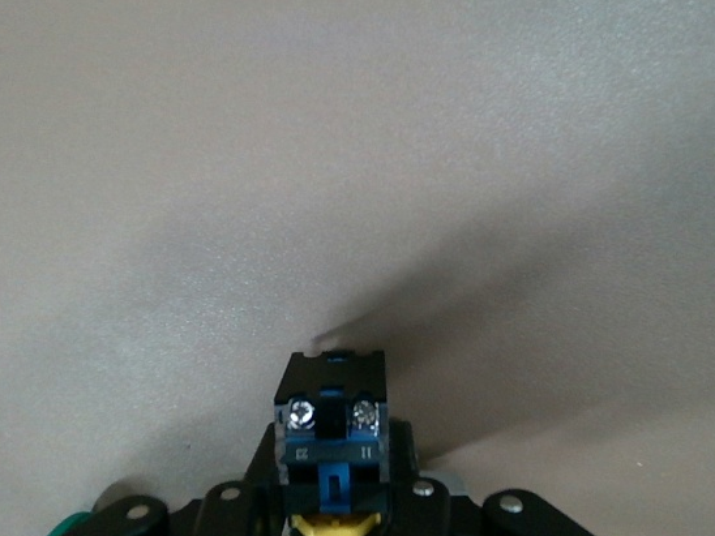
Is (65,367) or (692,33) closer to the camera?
(692,33)

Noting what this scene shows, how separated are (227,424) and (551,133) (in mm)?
141

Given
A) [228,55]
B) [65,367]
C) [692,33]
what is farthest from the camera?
[65,367]

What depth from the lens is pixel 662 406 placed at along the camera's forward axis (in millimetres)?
147

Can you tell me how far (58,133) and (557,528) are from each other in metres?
0.183

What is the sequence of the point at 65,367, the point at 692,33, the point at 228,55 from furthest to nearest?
the point at 65,367 > the point at 228,55 > the point at 692,33

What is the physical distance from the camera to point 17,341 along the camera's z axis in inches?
7.42

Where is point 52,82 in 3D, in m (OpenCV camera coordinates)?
(-0.099, -0.060, 0.165)

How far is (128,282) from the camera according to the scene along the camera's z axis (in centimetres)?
17.4

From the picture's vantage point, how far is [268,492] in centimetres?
12.4

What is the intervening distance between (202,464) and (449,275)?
0.113 meters

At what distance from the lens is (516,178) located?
14.3 cm

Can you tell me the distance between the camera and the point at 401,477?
0.124 meters

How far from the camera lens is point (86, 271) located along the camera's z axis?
17.7 centimetres

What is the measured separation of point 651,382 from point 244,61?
154 mm

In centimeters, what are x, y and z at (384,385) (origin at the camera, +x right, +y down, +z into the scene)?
(0.7, 3.1, 13.4)

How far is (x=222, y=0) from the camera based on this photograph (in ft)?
0.489

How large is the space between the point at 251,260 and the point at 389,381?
59mm

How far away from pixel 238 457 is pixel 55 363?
7.6 cm

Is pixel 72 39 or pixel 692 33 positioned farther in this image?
pixel 72 39

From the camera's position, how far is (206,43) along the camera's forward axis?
0.500 feet

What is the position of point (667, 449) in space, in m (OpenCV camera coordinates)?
(0.094, 0.055, 0.149)

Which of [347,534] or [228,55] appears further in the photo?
[228,55]
